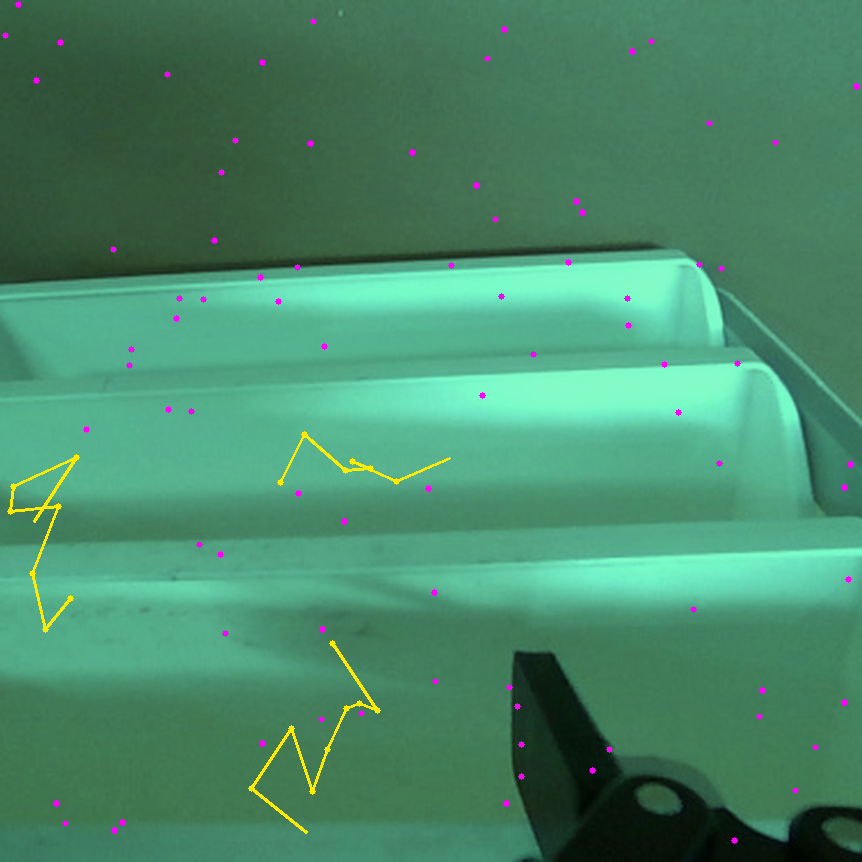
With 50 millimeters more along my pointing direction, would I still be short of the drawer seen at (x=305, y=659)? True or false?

False.

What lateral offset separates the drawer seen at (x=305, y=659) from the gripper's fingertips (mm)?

Right: 9 millimeters.

